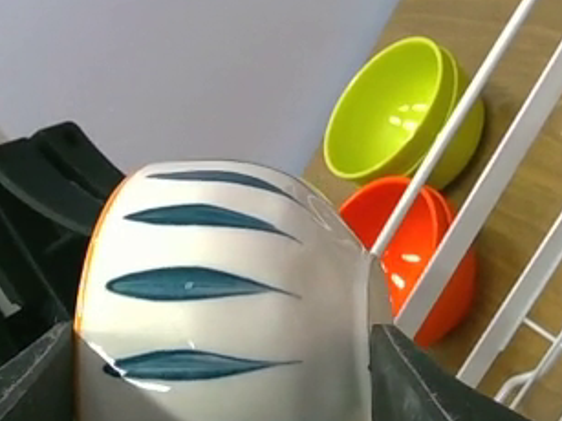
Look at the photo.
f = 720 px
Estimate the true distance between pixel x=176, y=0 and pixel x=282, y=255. 59.1 centimeters
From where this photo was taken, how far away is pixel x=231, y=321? 12.8 centimeters
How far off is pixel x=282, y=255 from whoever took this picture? 13.8 centimeters
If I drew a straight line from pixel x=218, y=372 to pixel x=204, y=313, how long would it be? 1.1 centimeters
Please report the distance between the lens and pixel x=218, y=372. 12.5 centimeters
